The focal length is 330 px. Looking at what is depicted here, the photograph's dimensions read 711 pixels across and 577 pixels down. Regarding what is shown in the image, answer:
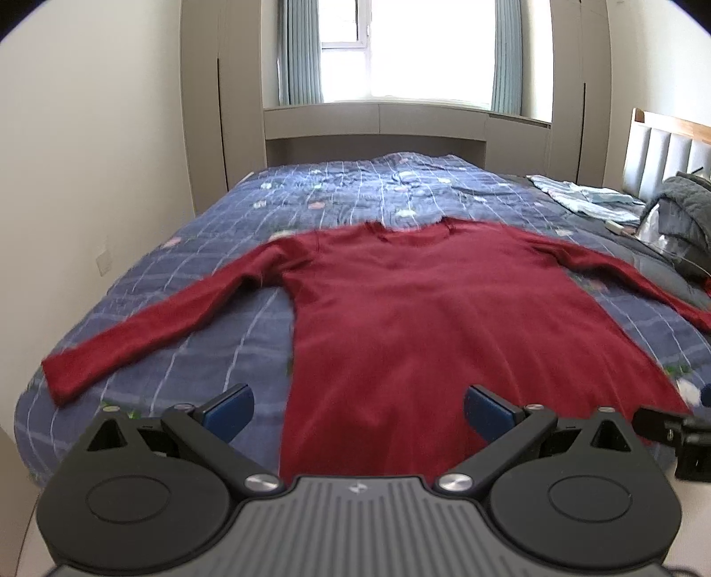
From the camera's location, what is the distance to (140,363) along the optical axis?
29.1cm

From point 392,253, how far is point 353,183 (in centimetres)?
61.4

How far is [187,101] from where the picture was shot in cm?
158.5

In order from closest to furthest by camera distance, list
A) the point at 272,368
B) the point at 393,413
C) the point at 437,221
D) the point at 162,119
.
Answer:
the point at 393,413, the point at 272,368, the point at 437,221, the point at 162,119

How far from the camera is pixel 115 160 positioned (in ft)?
3.67

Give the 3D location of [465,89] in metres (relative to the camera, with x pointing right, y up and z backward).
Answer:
(0.818, 1.698, -2.057)

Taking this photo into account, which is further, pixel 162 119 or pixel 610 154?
pixel 610 154

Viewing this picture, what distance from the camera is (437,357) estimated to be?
0.29m

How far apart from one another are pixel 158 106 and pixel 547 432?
2117 millimetres

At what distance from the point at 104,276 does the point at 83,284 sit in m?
0.14

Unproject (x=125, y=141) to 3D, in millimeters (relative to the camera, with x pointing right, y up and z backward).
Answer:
(-1153, 819, -1161)

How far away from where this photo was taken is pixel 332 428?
0.23 m

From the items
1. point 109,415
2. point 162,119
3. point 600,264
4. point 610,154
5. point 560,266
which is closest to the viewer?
point 109,415

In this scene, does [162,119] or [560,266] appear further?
[162,119]

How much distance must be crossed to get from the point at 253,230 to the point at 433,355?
0.49m

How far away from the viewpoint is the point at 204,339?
1.082 feet

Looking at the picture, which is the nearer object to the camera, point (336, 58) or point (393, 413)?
point (393, 413)

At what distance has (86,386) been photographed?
249mm

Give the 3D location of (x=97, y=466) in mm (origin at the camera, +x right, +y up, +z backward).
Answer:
(-60, -37, -51)

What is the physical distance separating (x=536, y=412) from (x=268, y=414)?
21.6 centimetres

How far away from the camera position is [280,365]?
29.8 centimetres

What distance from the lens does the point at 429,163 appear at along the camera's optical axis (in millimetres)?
1258

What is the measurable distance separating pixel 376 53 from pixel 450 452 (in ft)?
8.83
